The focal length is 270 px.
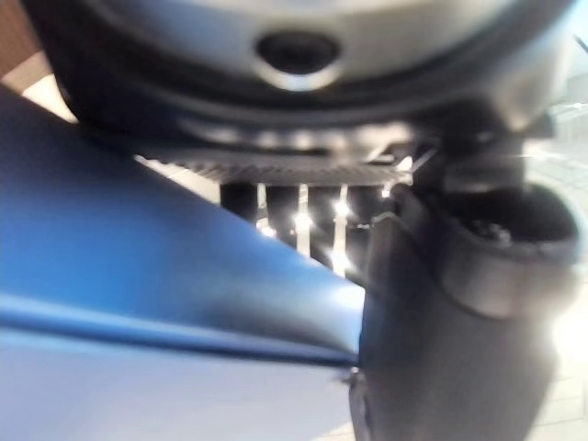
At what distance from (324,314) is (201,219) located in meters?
0.04

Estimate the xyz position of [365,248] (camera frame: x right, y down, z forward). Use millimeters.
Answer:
(22, 3, 102)

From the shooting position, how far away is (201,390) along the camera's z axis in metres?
0.06

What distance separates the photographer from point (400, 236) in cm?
5.6

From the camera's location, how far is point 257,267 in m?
0.07

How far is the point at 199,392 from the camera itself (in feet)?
0.20

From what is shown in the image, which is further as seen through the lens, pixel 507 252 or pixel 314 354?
pixel 314 354

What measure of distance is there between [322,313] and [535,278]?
0.05 meters

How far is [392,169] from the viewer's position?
70 millimetres

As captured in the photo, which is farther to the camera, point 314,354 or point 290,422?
point 290,422

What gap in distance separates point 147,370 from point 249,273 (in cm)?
2.6

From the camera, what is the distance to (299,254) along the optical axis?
0.286 feet

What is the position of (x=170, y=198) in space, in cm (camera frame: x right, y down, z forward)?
(-3.0, -0.9, 6.0)

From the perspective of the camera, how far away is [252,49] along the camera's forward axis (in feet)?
0.14

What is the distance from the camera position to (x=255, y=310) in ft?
0.20

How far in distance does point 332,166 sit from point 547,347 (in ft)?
0.17

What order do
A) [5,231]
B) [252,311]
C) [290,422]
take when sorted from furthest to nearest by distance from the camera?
[290,422]
[252,311]
[5,231]

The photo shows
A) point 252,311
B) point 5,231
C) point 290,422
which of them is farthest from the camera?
point 290,422

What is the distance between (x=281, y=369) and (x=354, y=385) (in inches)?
0.99

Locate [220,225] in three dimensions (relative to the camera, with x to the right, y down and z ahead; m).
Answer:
(-0.021, -0.003, 0.067)

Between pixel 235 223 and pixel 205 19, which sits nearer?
pixel 205 19

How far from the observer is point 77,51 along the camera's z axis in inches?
1.67

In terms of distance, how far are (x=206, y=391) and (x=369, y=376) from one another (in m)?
0.04
